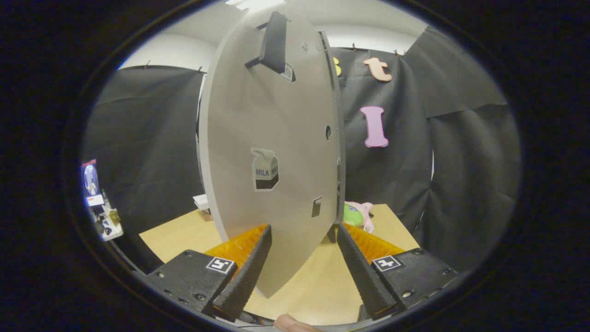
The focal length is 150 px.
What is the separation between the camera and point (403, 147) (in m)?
0.783

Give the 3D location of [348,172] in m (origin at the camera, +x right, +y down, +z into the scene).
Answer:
(0.324, 0.039, 0.950)

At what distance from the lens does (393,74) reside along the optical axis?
0.691 m

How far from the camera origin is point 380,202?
89.4 cm

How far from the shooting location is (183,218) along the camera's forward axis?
1.941 ft

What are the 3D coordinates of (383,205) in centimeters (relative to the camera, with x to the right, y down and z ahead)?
(50.3, 26.1, 76.1)

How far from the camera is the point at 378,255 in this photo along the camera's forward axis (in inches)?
3.13

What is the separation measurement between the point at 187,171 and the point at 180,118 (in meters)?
0.504

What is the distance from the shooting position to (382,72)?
72.2cm

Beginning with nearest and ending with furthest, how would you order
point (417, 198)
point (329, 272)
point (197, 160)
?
point (329, 272) → point (417, 198) → point (197, 160)

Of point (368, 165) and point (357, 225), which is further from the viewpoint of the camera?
point (368, 165)

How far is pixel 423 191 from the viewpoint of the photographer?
29.00 inches

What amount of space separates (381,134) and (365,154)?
19.1 centimetres

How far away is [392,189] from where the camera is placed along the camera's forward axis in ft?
2.776

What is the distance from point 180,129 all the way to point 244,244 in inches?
48.51

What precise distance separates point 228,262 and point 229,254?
20 millimetres

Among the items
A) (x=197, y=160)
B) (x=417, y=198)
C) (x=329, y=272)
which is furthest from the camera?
(x=197, y=160)

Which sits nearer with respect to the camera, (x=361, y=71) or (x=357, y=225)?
(x=357, y=225)

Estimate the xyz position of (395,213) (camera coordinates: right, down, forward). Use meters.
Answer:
(0.687, 0.380, 0.849)

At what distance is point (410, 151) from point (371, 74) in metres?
0.687

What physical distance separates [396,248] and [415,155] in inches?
38.37

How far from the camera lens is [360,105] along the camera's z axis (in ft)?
2.795
